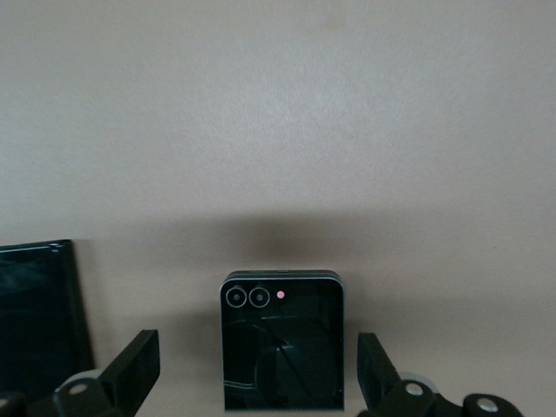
How far forward is the long slim black slab, measured from the fingertips along where the gripper points? Tell me briefly.
=> Looks like 3.1 cm.
State the gripper-frame displacement from the fingertips to the phone. Tell me briefly.
=> Head 1.1 cm right, 0.8 cm down and 1.5 cm forward.
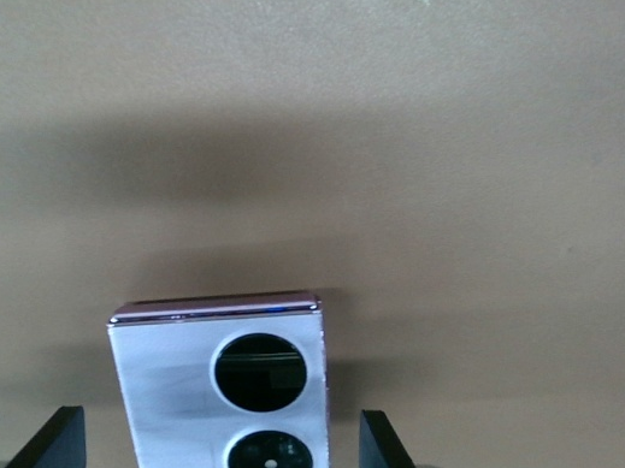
State the gripper-frame displacement from the fingertips to the lilac-white phone @ 219,402. Tell me briefly.
=> Head 0.1 cm left, 0.6 cm up and 0.0 cm forward.
